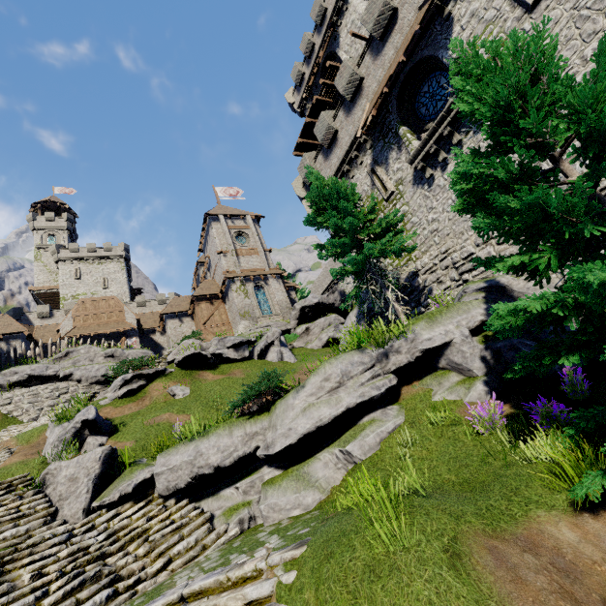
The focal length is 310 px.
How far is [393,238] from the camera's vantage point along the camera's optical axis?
1338 cm

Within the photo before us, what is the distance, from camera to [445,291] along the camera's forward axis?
13.8 m

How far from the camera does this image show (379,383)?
7893mm

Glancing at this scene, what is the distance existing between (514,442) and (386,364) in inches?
139

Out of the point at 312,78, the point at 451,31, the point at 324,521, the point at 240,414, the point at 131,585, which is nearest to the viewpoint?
the point at 324,521

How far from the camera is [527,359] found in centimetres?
416

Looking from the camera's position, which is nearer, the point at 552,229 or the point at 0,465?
the point at 552,229

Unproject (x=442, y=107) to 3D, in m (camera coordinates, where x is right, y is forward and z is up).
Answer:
(6.55, 14.46, 9.13)

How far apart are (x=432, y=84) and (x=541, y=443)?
16.4 metres

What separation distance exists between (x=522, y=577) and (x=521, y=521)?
2.59 feet

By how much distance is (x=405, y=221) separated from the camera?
16.1 metres

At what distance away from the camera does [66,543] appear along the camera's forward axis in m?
7.13

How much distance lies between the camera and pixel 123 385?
16.0 metres

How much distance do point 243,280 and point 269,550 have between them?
29.2 m

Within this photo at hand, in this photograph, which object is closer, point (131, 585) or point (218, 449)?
point (131, 585)

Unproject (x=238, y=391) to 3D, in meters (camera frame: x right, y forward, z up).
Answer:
(-3.34, 16.10, -4.61)

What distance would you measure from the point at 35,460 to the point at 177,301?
2681 cm

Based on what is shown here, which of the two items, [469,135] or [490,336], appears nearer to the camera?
[490,336]

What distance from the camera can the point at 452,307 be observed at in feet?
28.2

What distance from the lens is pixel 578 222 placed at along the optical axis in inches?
152

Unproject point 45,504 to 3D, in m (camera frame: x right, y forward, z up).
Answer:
(-7.23, 8.75, -5.68)

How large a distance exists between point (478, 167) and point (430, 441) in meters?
5.15

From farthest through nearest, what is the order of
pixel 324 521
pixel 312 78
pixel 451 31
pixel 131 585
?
pixel 312 78 > pixel 451 31 > pixel 131 585 > pixel 324 521
